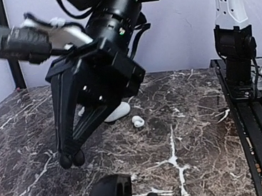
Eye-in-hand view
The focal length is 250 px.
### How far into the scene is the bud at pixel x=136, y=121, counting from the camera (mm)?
About 467 mm.

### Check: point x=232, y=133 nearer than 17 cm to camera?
No.

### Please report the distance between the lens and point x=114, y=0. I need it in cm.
About 27.4 cm.

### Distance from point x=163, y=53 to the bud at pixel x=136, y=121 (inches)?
About 15.1 in.

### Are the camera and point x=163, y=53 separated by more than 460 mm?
Yes.

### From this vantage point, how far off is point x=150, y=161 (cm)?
About 36.8 cm.

